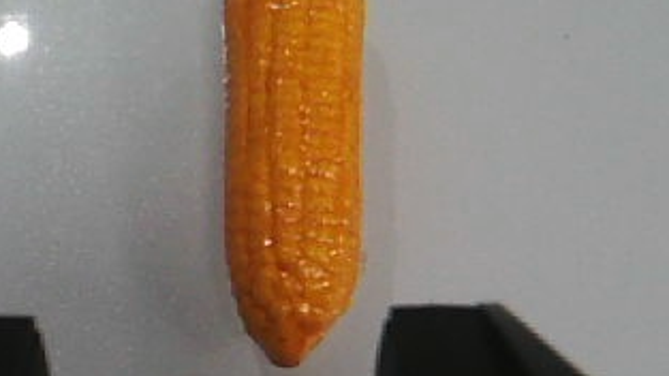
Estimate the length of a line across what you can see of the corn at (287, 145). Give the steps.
True size: about 3.8 cm
Opposite edges: (227, 145), (360, 145)
Size in pixels = 360 - 227 = 133 px
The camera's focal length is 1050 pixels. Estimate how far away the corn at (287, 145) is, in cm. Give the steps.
Depth = focal length * true size / size in pixels = 1050 * 3.8 / 133 = 30.0 cm
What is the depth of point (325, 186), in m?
0.290
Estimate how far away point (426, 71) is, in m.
0.350
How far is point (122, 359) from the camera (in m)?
0.311
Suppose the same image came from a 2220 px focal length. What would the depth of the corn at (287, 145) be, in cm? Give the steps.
Depth = focal length * true size / size in pixels = 2220 * 3.8 / 133 = 63.4 cm
